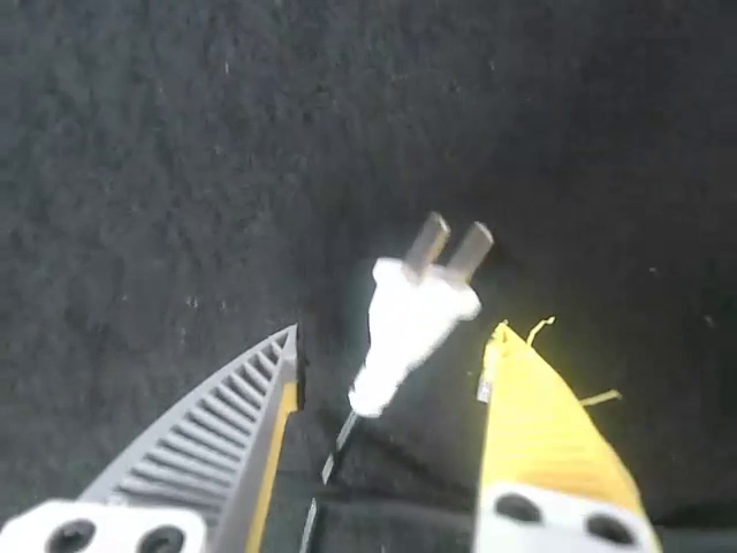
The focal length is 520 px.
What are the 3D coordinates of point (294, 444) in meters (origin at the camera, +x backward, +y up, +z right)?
(-0.134, -0.045, -0.016)

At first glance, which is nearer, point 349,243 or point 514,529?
point 514,529

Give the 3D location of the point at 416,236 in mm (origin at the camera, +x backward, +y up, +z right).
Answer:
(-123, 8, 14)

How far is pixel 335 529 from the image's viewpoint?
0.446ft

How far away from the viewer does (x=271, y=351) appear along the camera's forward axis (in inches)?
4.53

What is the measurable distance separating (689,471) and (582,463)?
0.06 metres

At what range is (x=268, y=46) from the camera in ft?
0.40

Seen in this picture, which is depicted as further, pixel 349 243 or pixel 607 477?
pixel 349 243

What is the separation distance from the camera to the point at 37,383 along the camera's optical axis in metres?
0.14

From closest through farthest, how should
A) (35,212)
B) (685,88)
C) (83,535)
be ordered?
(83,535)
(685,88)
(35,212)

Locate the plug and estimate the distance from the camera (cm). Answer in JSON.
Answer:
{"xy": [417, 309], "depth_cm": 11.8}

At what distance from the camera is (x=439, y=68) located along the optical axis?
0.389ft

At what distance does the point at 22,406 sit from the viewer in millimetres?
144

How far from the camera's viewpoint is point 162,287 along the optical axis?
0.13 metres

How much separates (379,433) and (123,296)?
0.243ft

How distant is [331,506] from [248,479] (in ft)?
0.19

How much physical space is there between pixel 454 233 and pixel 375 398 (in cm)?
4.3

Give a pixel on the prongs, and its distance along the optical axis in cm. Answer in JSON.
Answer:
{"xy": [428, 243], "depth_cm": 12.0}

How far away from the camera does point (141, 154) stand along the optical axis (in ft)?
0.43
